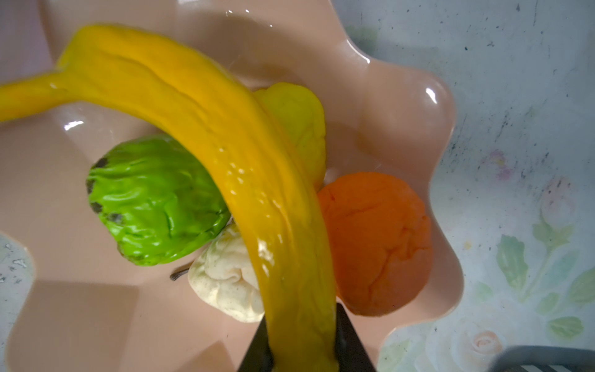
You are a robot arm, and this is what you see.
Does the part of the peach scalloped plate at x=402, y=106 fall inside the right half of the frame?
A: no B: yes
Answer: B
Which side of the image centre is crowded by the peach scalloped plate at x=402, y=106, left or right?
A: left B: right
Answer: B
